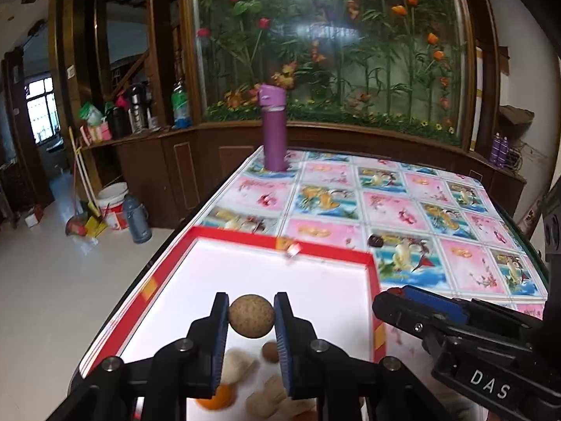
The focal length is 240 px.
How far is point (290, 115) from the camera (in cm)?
127.5
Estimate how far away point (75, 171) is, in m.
1.630
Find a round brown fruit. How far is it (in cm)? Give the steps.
Location: (251, 313)
Edges: (251, 294), (251, 338)
Apparent size = 338 - 294 = 44 px
Actual size ~ 2.3 cm
Depth = focal length * actual size / apparent size = 240 * 2.3 / 44 = 12.5 cm
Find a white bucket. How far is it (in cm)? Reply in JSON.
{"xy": [109, 200], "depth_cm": 160.5}
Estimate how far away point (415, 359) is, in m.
0.189
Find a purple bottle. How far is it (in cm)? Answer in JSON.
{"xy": [272, 97], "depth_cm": 48.5}
